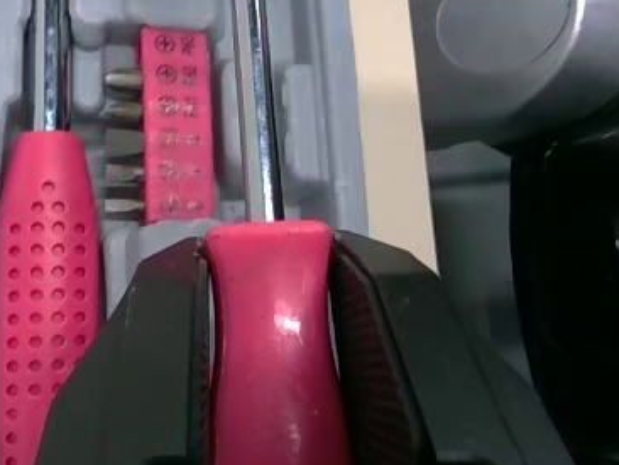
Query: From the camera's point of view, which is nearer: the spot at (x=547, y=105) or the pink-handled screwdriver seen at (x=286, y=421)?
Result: The nearer one is the pink-handled screwdriver seen at (x=286, y=421).
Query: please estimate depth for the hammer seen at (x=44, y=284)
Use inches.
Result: 5in from the camera.
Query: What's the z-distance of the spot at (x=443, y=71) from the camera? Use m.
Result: 0.31m from the camera.
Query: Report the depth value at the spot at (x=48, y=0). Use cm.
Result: Maybe 15cm.
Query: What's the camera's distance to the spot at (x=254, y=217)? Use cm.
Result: Roughly 10cm from the viewpoint.
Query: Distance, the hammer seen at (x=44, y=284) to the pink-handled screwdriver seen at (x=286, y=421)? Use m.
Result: approx 0.07m
